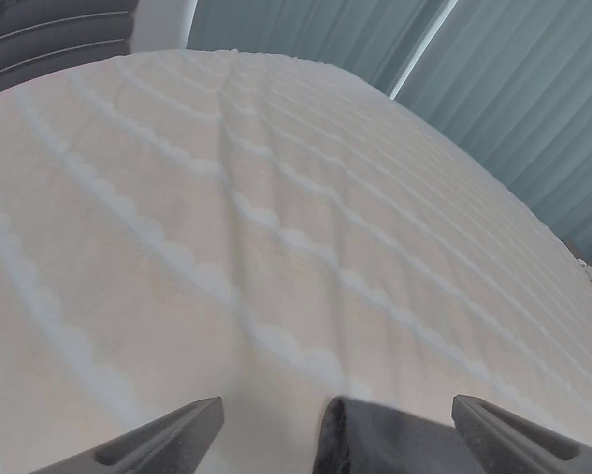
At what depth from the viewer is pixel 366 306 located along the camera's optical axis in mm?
167

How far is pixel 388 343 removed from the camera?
152 mm

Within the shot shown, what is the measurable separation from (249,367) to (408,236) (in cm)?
21.1

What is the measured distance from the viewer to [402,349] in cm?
15.1

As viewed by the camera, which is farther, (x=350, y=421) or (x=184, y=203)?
(x=184, y=203)

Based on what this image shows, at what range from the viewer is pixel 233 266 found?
6.03 inches

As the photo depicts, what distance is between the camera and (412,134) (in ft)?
2.135

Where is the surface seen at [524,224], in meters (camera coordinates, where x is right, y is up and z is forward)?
(0.731, 0.073, 0.619)

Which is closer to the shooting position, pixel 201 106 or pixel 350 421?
pixel 350 421

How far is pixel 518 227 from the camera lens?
1.783ft

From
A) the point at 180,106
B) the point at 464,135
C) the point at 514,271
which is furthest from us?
the point at 464,135

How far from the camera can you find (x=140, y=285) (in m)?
0.127

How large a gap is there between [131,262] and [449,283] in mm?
271

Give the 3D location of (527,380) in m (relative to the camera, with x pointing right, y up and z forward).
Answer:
(0.242, -0.144, 0.167)

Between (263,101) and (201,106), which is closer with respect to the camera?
(201,106)

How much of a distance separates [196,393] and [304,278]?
95mm

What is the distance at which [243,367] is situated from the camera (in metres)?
0.114

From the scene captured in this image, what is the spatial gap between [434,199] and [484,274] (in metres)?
0.147

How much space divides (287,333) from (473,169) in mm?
933

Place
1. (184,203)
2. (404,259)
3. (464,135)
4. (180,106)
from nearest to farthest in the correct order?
(184,203) < (404,259) < (180,106) < (464,135)

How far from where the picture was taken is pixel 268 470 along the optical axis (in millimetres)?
83

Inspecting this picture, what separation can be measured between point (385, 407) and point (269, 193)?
181mm

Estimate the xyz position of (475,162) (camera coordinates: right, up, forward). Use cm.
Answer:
(75.1, 35.3, 90.8)
